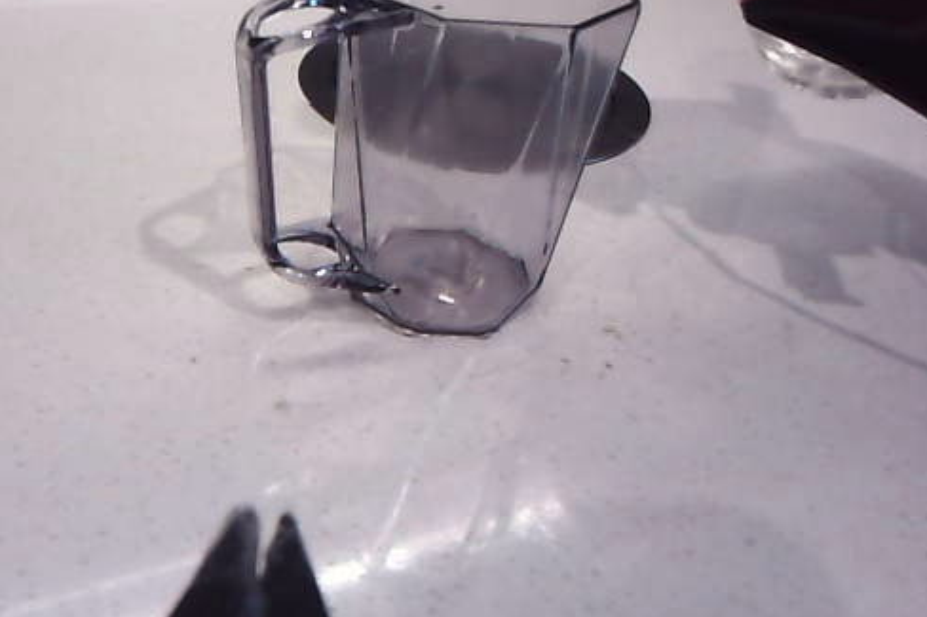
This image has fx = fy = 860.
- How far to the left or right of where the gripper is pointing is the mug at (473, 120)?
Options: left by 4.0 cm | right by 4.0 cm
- right by 4.0 cm
